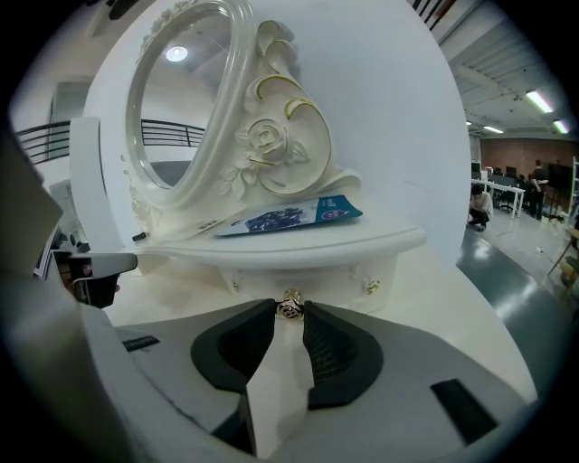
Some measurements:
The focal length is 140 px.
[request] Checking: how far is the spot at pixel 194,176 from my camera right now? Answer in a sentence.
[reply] I'd estimate 0.209 meters.
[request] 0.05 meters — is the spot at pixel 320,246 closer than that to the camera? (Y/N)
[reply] N
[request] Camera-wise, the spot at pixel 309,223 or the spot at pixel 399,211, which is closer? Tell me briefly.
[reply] the spot at pixel 309,223
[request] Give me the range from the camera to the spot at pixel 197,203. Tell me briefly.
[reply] Around 0.242 meters.
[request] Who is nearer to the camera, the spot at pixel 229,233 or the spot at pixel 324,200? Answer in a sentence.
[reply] That would be the spot at pixel 229,233.
